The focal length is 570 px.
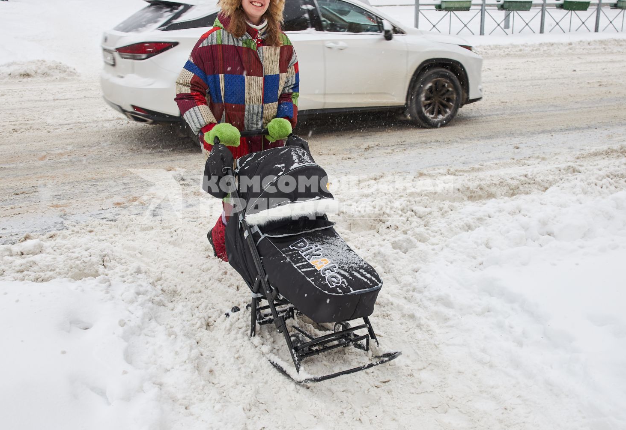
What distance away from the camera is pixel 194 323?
3.30 m

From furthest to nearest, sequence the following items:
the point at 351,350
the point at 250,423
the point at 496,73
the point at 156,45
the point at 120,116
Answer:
the point at 496,73 > the point at 120,116 > the point at 156,45 > the point at 351,350 > the point at 250,423

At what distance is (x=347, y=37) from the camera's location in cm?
666

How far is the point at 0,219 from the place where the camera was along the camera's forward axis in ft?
15.0

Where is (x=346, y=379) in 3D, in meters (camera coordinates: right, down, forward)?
(0.17, 0.83, 2.94)

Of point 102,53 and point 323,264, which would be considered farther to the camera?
point 102,53

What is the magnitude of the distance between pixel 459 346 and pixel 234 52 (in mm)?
2048

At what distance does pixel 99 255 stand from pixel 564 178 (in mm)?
4035

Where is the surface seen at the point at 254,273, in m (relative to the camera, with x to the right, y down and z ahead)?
(-0.31, 0.31, 3.01)

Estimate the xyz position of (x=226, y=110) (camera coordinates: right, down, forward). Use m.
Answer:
(-0.51, -0.61, 3.33)

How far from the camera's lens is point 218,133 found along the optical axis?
9.77 feet

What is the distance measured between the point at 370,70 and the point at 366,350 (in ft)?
14.8

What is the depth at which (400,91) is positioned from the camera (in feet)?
23.3

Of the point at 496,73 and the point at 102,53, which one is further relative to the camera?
the point at 496,73

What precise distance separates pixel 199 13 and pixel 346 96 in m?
1.95

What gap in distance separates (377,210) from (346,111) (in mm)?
2589

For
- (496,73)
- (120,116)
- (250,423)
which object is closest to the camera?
(250,423)

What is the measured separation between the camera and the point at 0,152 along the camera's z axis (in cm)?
634

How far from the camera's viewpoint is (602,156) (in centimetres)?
622

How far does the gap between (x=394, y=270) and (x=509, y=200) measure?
1.41m

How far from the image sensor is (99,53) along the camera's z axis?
14151 mm

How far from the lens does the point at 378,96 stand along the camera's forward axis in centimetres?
699

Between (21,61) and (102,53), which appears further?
(21,61)
